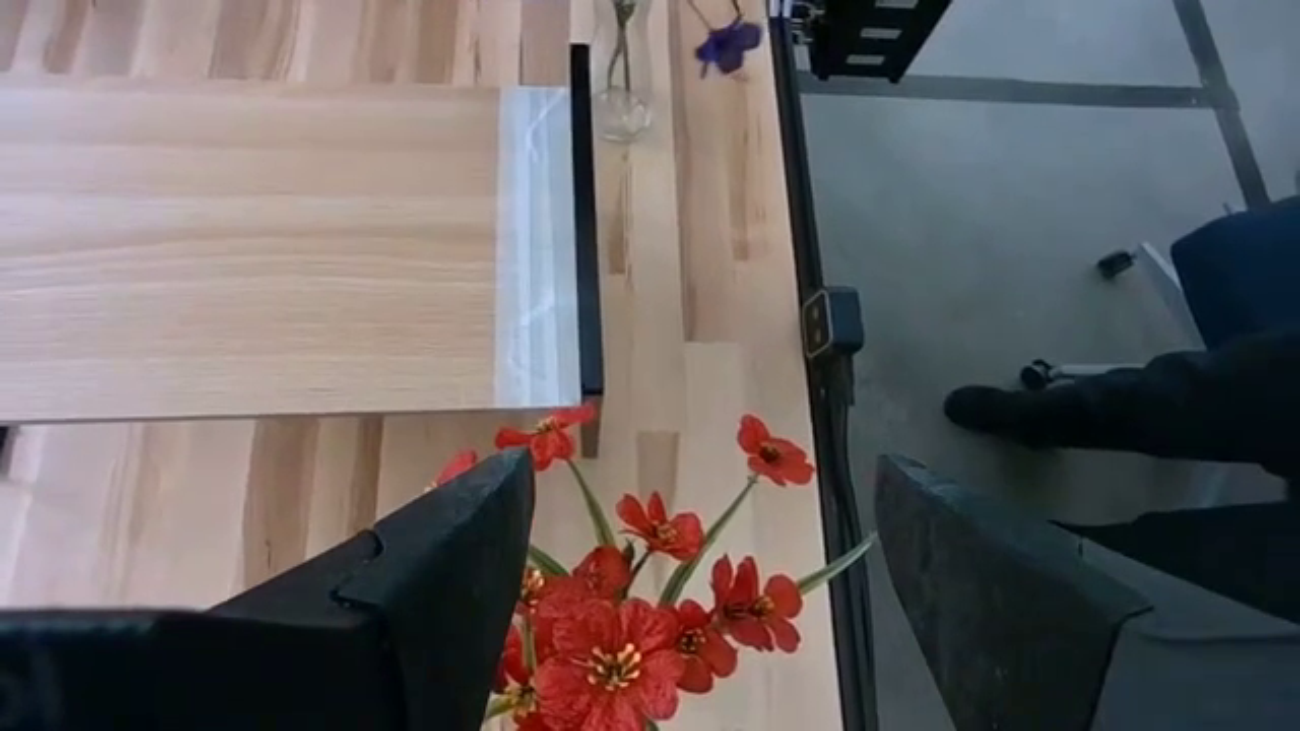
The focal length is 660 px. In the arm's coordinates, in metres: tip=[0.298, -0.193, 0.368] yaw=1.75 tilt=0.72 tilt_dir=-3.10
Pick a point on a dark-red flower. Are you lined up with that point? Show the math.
Dark-red flower: pixel (671, 535)
Going straight down, the gripper lands at: (607, 587)
Error right in the picture ~ 0.010 m
Error up in the picture ~ 0.007 m
Picture right, in the arm's axes = (cos(yaw), sin(yaw)) = (cos(1.75), sin(1.75)) = (-0.178, 0.984)
Picture up, in the arm's axes = (-sin(yaw), cos(yaw)) = (-0.984, -0.178)
Move = error right * picture right + error up * picture up = 0.010 * (-0.178, 0.984) + 0.007 * (-0.984, -0.178) = (-0.009, 0.009) m
Goal = tip + move = (0.298, -0.193) + (-0.009, 0.009) = (0.289, -0.184) m
Length of the move = sqrt((-0.009)**2 + 0.009**2) = 0.013 m
Lined up (within 0.02 m)? 0.013 < 0.02, so yes
